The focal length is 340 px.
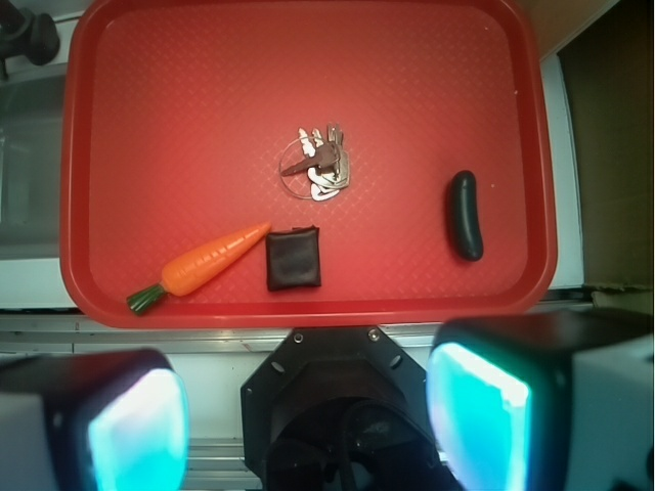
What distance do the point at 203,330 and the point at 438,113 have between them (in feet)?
0.90

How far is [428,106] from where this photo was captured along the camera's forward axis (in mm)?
290

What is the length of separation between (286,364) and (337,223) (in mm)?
119

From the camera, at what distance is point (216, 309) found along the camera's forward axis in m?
0.26

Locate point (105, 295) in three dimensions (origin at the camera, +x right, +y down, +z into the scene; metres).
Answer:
(-0.169, 0.037, 0.270)

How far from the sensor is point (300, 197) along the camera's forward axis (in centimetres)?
28.2

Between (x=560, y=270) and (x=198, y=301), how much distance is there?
32.1 centimetres

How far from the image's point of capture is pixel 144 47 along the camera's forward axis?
286 mm

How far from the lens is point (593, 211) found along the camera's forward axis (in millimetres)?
289

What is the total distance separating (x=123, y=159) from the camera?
11.00 inches

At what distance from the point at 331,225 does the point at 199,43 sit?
0.20 metres

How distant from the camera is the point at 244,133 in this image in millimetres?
284

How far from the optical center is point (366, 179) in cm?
28.5

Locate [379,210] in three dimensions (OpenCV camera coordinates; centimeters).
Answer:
(5.7, -3.4, 28.4)

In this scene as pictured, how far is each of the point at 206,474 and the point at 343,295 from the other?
0.19 metres

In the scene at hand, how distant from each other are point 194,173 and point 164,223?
0.161 ft

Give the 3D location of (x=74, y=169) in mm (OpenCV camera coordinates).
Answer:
(-193, -66, 264)

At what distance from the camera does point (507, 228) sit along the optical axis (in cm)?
28.5
